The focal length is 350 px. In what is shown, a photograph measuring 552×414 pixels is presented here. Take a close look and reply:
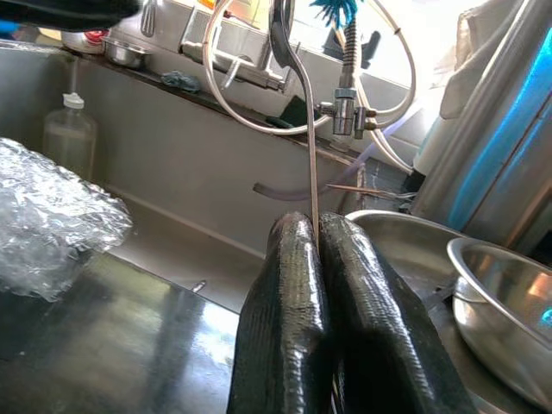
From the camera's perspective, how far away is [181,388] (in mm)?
128

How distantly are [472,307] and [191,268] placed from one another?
1.449 feet

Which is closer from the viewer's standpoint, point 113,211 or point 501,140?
point 113,211

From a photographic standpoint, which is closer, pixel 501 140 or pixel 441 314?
pixel 441 314

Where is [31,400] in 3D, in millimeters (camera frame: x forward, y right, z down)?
(111, -78, 64)

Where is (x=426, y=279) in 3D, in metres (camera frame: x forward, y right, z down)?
(0.239, 0.108, 0.053)

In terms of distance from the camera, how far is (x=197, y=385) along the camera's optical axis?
13.1 centimetres

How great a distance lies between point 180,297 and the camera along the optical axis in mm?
166

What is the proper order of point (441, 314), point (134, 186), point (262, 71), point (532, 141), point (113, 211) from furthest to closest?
point (134, 186) → point (262, 71) → point (532, 141) → point (441, 314) → point (113, 211)

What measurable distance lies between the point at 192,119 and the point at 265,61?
0.511 ft

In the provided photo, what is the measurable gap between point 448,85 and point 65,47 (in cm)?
60.7

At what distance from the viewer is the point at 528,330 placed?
14.8 cm

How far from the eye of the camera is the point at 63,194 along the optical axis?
0.152 meters

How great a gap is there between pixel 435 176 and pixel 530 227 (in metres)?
0.089

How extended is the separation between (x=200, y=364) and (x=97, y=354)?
39mm

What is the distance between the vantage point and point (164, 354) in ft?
0.452

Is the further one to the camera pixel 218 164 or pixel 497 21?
pixel 218 164

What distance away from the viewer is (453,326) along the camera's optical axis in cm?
19.2

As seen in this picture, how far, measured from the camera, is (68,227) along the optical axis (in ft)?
0.467

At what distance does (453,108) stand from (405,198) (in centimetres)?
11.8

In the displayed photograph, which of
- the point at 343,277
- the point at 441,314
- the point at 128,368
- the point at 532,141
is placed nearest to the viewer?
the point at 343,277

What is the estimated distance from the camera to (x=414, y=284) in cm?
22.9

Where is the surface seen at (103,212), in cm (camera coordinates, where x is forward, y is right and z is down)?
(15.3, -7.5, 0.4)
